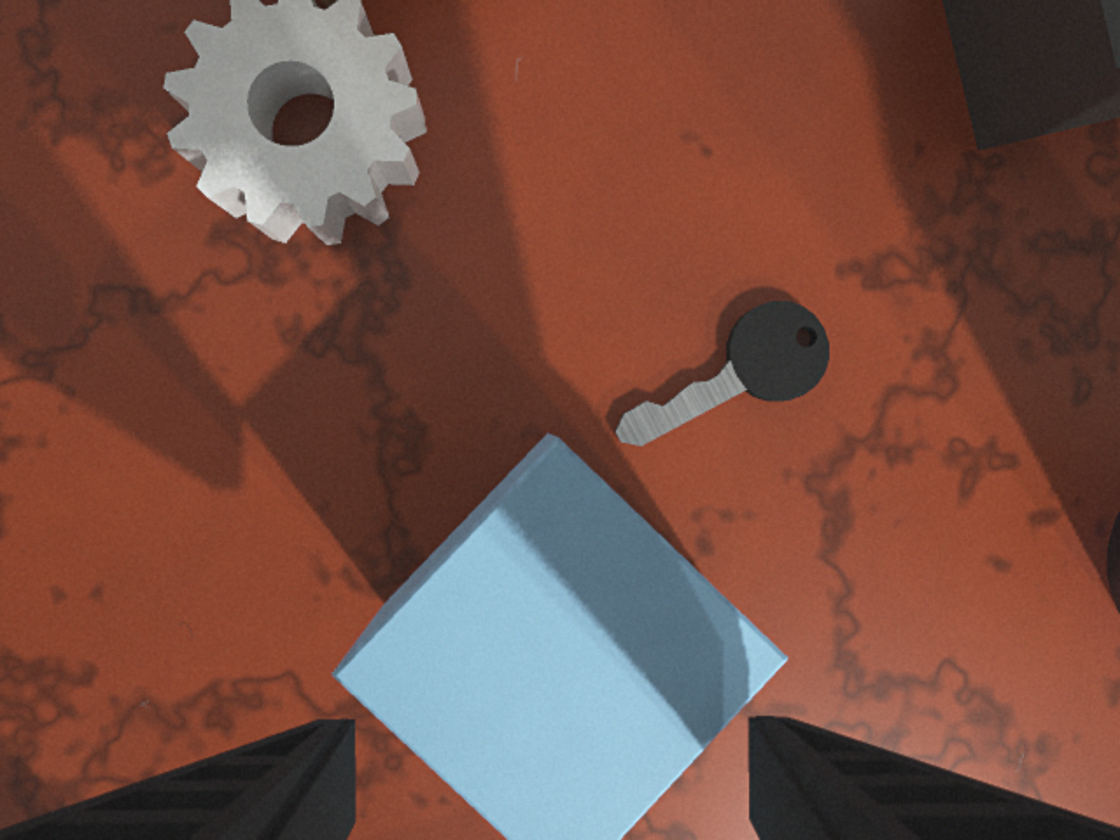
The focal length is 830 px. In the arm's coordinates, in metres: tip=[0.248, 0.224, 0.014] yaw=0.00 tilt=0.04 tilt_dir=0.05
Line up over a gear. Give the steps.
Gear: pixel (277, 74)
Going straight down, the gripper lands at: (551, 754)
Error right in the picture ≈ -0.046 m
Error up in the picture ≈ 0.106 m
Picture right, in the arm's axes = (cos(yaw), sin(yaw)) = (cos(0.00), sin(0.00)) = (1.000, 0.000)
Picture up, in the arm's axes = (-sin(yaw), cos(yaw)) = (0.000, 1.000)
Move = error right × picture right + error up × picture up = -0.046 × (1.000, 0.000) + 0.106 × (0.000, 1.000) = (-0.046, 0.106) m
New position = tip + move = (0.248, 0.224) + (-0.046, 0.106) = (0.202, 0.330) m
Length of the move = √((-0.046)² + 0.106²) = 0.116 m
Lined up already (within 0.02 m)? 0.116 ≥ 0.02, so no
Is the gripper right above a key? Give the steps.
Key: pixel (748, 368)
Going straight down, the gripper lands at: (551, 754)
Error right in the picture ≈ 0.039 m
Error up in the picture ≈ 0.055 m
Picture right, in the arm's axes = (cos(yaw), sin(yaw)) = (cos(0.00), sin(0.00)) = (1.000, 0.000)
Picture up, in the arm's axes = (-sin(yaw), cos(yaw)) = (0.000, 1.000)
Move = error right × picture right + error up × picture up = 0.039 × (1.000, 0.000) + 0.055 × (0.000, 1.000) = (0.039, 0.055) m
New position = tip + move = (0.248, 0.224) + (0.039, 0.055) = (0.287, 0.279) m
Length of the move = √(0.039² + 0.055²) = 0.067 m
Lined up (within 0.02 m)? 0.067 ≥ 0.02, so no
